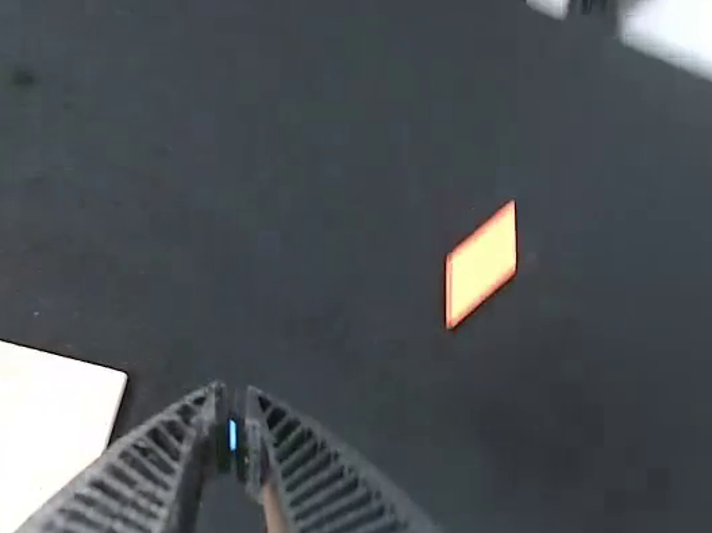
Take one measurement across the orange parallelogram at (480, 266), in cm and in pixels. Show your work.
Physical size: about 3.0 cm
Endpoints: (461, 243), (500, 288)
Size in the image = sqrt((500 - 461)^2 + (288 - 243)^2) = 60 px
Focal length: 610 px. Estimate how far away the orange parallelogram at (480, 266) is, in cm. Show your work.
Depth = focal length * physical size / size in the image = 610 * 3.0 / 60 = 30.5 cm
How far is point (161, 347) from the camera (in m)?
0.282
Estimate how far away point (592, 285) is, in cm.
32.0
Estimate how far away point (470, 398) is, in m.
0.298
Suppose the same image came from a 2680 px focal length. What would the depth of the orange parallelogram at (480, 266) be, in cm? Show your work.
Depth = focal length * physical size / size in the image = 2680 * 3.0 / 60 = 134.0 cm
